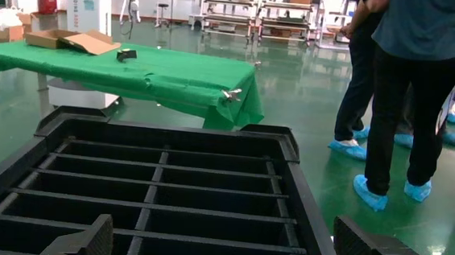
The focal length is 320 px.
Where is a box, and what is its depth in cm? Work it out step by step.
Position in the image: (93, 42)
Edge pixels: (26, 41), (117, 43)
Apparent span = sqrt((117 - 26)^2 + (43 - 41)^2) = 91 px
Real span ≈ 45.3 cm
Depth = focal length * real span / apparent span = 320 * 45.3 / 91 = 159.3 cm
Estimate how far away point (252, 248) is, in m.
0.277
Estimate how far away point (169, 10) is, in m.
6.692
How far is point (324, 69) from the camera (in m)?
4.693
